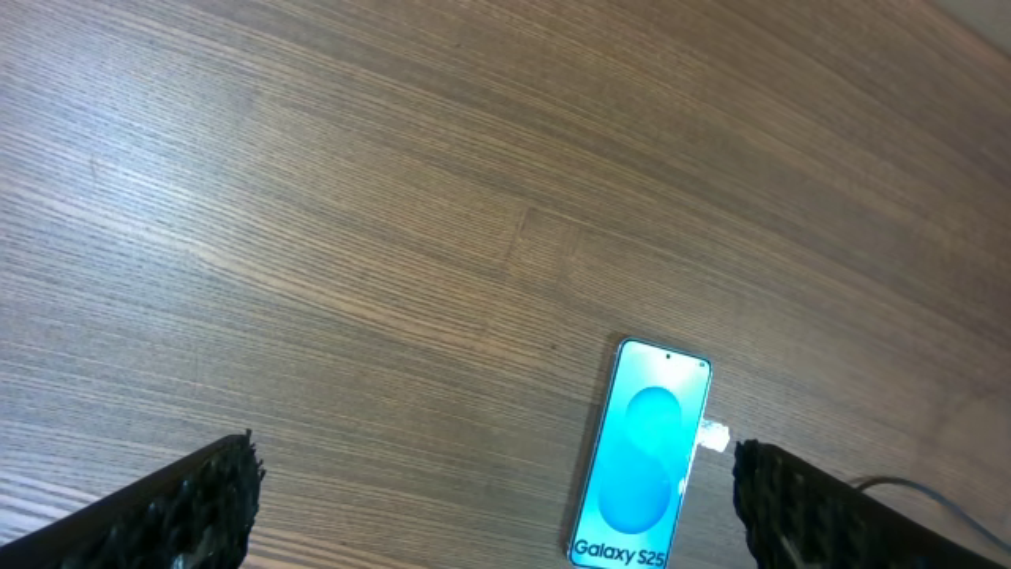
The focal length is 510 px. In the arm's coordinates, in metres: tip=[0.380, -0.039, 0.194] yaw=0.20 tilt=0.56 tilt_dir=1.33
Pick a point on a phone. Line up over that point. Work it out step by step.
Phone: at (661, 378)
Where the gripper would land: (410, 359)
Gap right in the picture ≈ 0.159 m
Gap up in the picture ≈ -0.014 m
Picture right, in the arm's axes = (cos(yaw), sin(yaw)) = (cos(0.20), sin(0.20)) = (0.980, 0.199)
Picture up, in the arm's axes = (-sin(yaw), cos(yaw)) = (-0.199, 0.980)
Move = gap right × picture right + gap up × picture up = 0.159 × (0.980, 0.199) + (-0.014) × (-0.199, 0.980) = (0.159, 0.018) m
Target = tip + move = (0.380, -0.039) + (0.159, 0.018) = (0.539, -0.021) m
Length of the move = √(0.159² + 0.018²) = 0.160 m
Lined up before the move (within 0.02 m)? 0.160 ≥ 0.02, so no
